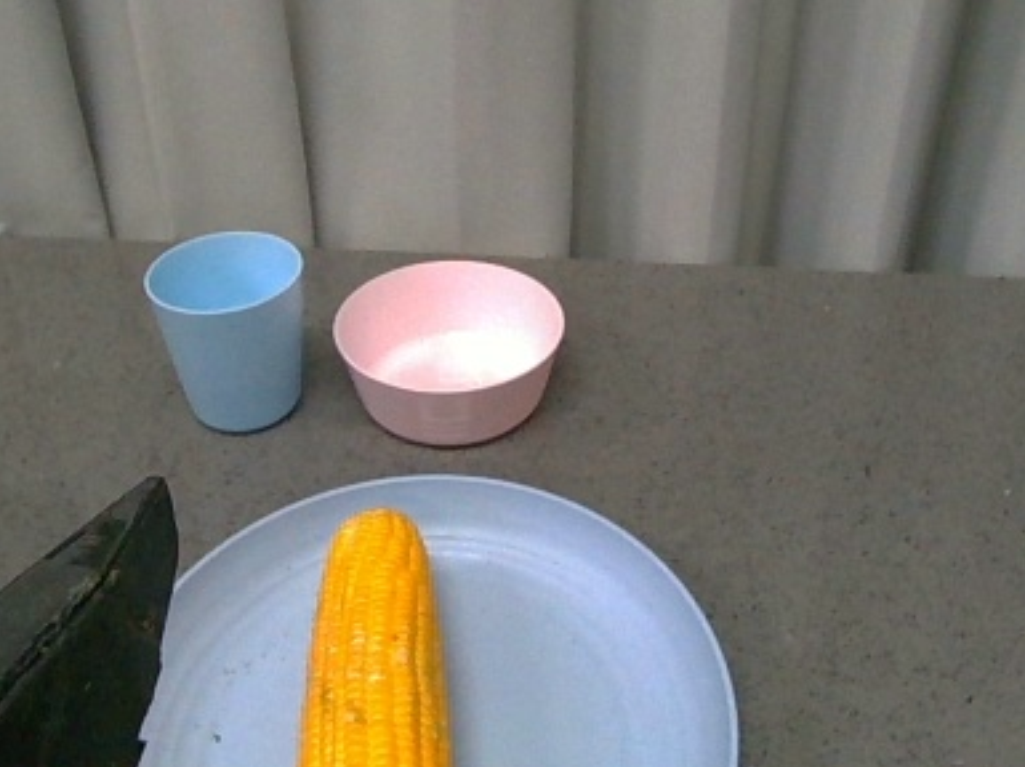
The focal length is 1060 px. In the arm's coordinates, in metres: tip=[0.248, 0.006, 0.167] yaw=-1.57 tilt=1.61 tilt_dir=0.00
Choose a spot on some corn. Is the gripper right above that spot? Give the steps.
Corn: at (376, 704)
Spot straight below the gripper: below the picture
Error right in the picture ≈ -0.056 m
Error up in the picture ≈ 0.161 m
Picture right, in the arm's axes = (cos(yaw), sin(yaw)) = (cos(-1.57), sin(-1.57)) = (0.001, -1.000)
Picture up, in the arm's axes = (-sin(yaw), cos(yaw)) = (1.000, 0.001)
Move = error right × picture right + error up × picture up = -0.056 × (0.001, -1.000) + 0.161 × (1.000, 0.001) = (0.161, 0.056) m
Goal = tip + move = (0.248, 0.006) + (0.161, 0.056) = (0.409, 0.062) m
Length of the move = √(0.161² + 0.056²) = 0.170 m
Lined up (within 0.02 m)? 0.170 ≥ 0.02, so no
